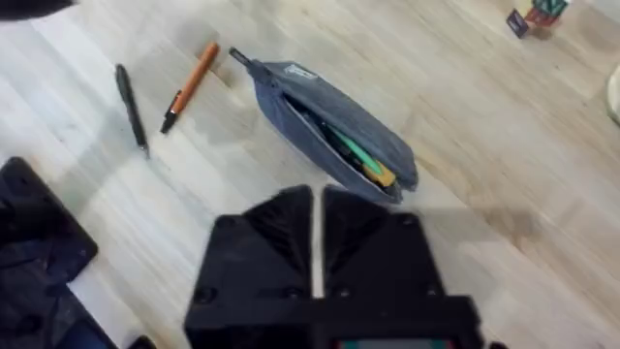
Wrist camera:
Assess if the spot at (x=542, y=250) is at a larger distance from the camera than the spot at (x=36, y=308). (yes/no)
no
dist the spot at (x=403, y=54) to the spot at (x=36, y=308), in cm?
147.8
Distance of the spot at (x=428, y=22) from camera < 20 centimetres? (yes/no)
no
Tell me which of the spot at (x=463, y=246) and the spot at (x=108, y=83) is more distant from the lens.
spot at (x=108, y=83)
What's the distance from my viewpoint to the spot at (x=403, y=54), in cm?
45.2
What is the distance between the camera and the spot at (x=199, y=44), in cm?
50.2
